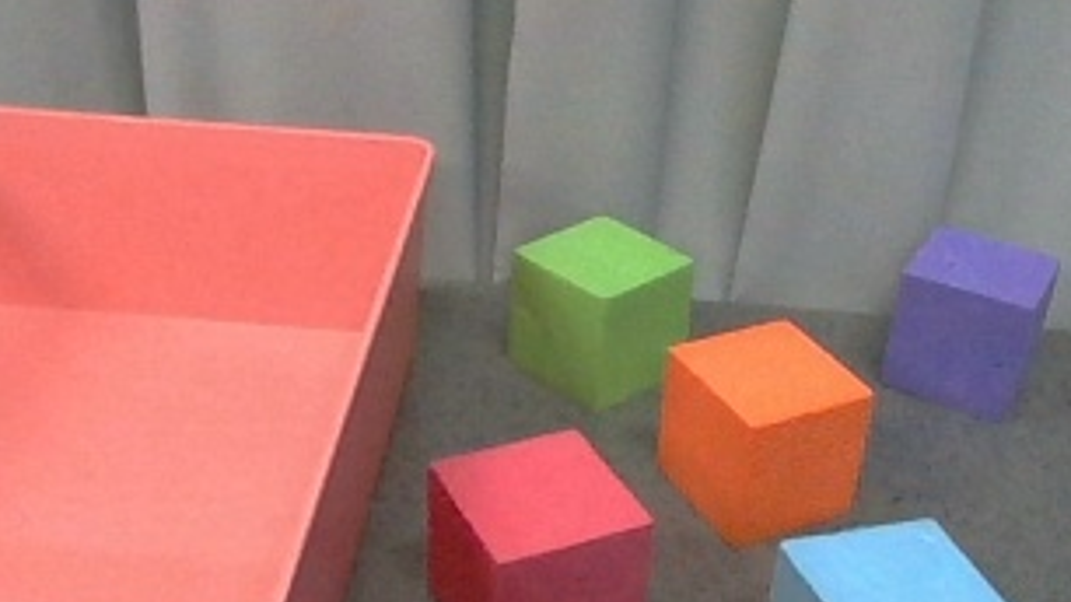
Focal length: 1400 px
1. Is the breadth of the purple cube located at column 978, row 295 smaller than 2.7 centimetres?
no
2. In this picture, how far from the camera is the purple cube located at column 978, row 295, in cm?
62.4
